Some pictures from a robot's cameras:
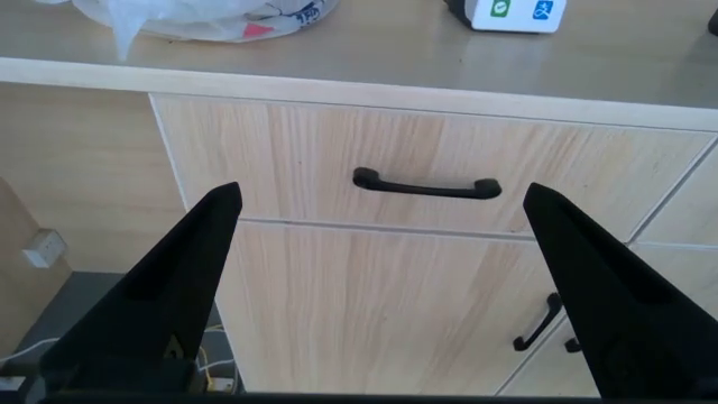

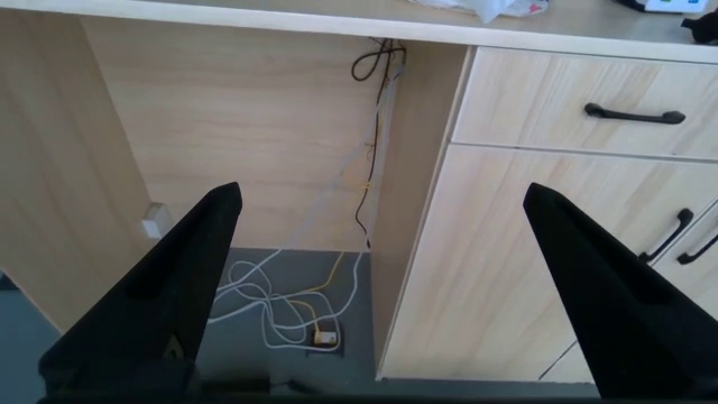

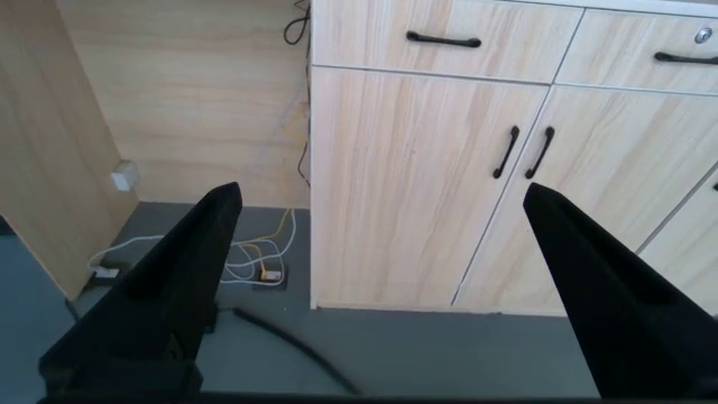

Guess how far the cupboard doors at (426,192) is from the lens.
866 millimeters

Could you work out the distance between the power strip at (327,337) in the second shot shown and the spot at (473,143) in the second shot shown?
849 millimeters

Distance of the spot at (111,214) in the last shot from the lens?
1337 millimeters

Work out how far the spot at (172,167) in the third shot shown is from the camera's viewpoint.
1406 millimeters

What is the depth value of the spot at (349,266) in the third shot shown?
1049 millimeters

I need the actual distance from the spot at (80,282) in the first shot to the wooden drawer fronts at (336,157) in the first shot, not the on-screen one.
1296 millimeters

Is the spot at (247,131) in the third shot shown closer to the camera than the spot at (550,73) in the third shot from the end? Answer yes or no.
No

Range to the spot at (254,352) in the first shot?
557 millimeters

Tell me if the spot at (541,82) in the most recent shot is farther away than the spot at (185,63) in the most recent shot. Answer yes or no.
No

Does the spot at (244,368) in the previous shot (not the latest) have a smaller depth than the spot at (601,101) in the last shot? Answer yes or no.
No

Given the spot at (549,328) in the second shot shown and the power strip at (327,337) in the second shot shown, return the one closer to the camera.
The spot at (549,328) in the second shot shown

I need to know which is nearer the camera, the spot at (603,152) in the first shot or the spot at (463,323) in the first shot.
The spot at (603,152) in the first shot

